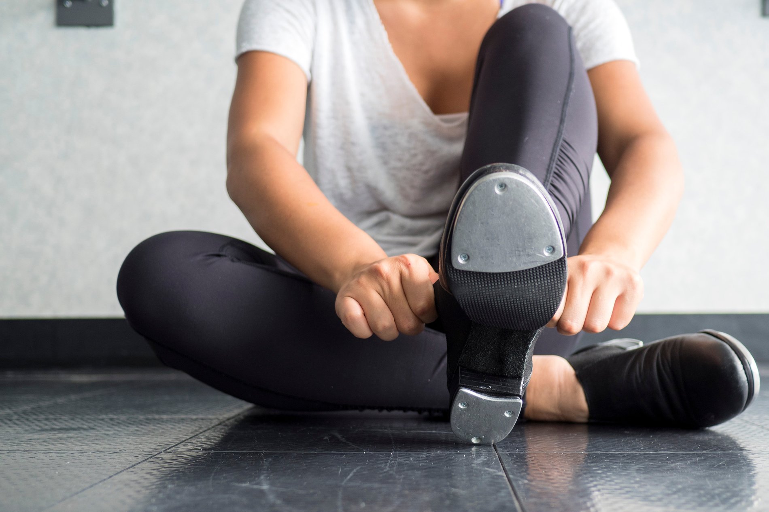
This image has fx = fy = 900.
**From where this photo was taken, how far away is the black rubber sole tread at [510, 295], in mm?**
Around 683 mm.

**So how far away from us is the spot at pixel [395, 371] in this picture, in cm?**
Around 97 cm.

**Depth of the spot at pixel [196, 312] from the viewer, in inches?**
Around 37 in.

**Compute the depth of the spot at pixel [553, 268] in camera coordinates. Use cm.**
Around 67 cm.

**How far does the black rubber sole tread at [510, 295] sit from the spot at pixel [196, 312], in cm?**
Around 40 cm.

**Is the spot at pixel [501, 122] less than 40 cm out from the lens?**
No.

